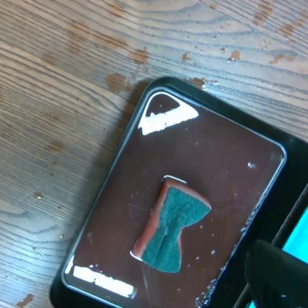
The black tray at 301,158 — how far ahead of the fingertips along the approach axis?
18.5cm
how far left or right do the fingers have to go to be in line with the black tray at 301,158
19.6cm right
